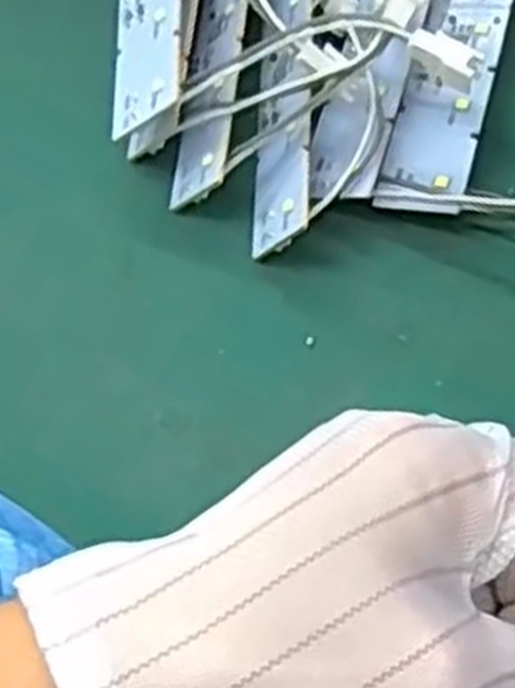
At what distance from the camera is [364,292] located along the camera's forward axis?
0.284 m

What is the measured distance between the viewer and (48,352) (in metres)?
0.284

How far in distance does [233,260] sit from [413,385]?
60 mm

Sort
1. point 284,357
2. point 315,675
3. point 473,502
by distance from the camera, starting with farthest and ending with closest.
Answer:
point 284,357 → point 473,502 → point 315,675

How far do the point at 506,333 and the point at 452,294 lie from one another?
0.058 ft

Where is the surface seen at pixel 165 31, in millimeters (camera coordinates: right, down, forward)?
(-25, -84, 290)

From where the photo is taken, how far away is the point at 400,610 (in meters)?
0.179

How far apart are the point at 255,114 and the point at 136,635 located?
15.5 cm

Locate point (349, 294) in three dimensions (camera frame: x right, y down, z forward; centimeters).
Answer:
(2.5, -1.3, 28.5)

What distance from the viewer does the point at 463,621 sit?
188 mm

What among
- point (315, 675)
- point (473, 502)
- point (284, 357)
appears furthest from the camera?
point (284, 357)

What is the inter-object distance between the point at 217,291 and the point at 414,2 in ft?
0.300

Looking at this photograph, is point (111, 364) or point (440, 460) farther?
point (111, 364)

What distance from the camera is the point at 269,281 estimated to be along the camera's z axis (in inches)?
11.37

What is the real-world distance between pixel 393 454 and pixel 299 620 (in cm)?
3.6

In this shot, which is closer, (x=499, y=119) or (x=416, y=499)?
(x=416, y=499)

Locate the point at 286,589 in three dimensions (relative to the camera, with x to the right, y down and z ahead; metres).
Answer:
(0.005, 0.041, 0.179)

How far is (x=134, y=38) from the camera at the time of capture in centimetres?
30.0

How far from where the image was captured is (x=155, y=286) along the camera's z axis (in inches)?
11.46

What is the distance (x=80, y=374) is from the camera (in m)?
0.283

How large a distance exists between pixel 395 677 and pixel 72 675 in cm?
5.1

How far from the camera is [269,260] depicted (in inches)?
11.38

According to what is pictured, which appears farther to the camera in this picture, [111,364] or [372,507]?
[111,364]
